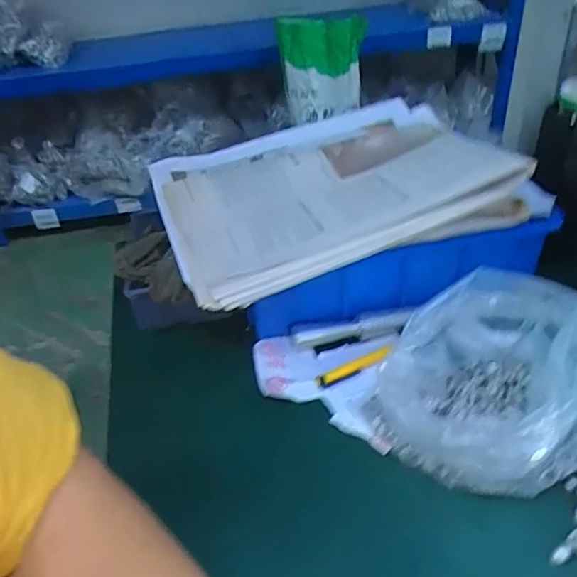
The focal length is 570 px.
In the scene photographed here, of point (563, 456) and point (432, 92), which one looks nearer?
point (563, 456)

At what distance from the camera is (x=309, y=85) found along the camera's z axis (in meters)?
1.640

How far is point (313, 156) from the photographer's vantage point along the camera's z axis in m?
0.568

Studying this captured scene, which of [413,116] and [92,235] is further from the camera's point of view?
[92,235]

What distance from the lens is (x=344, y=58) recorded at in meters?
1.535

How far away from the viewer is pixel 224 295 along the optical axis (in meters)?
0.421

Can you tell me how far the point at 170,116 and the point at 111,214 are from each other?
20.66 inches

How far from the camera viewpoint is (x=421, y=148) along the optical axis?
1.732 feet

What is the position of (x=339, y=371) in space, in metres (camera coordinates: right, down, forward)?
(0.043, 0.070, 0.476)

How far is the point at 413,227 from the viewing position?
0.440 m

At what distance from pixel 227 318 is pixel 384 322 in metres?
0.147

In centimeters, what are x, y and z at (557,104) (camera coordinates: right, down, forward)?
(24.0, -16.4, 50.6)

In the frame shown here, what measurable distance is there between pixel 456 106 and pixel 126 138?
158.9 centimetres

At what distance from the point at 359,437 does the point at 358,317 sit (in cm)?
11.5

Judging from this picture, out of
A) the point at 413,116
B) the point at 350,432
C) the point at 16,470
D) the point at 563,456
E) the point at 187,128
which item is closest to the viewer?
the point at 16,470

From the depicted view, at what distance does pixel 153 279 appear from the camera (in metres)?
0.513

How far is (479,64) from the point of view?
1.766 m

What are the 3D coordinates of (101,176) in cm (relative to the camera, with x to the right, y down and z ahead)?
(-85.0, -50.8, 257.9)

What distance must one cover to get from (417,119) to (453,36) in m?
1.222

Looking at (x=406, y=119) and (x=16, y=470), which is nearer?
(x=16, y=470)

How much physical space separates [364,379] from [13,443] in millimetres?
283

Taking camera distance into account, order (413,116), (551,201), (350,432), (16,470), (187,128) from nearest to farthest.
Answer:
(16,470)
(350,432)
(551,201)
(413,116)
(187,128)

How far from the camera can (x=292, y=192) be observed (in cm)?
52.8
